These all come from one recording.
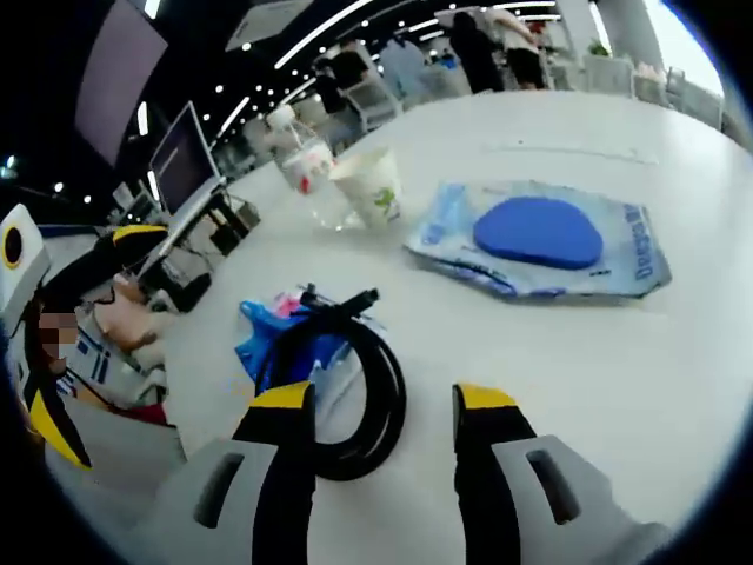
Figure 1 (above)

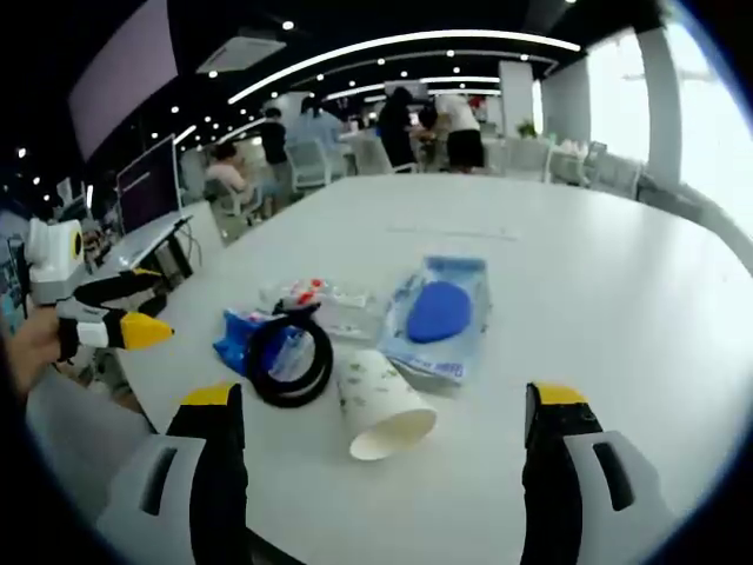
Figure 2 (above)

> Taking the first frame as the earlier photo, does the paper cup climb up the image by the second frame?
no
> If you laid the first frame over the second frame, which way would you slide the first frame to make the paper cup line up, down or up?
down
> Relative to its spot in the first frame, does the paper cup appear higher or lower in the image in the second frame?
lower
